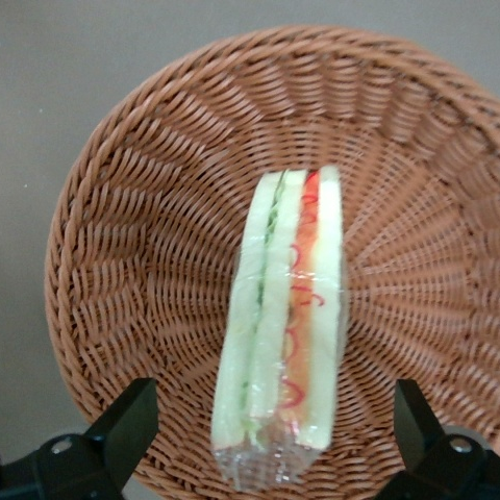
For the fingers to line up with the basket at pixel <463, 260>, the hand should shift 4.4 inches to the right.
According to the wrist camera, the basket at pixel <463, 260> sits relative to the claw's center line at 1.3 inches up.
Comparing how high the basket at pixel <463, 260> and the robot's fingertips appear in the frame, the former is higher.
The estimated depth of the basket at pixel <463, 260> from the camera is 10.2 inches.
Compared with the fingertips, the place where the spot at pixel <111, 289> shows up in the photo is higher.
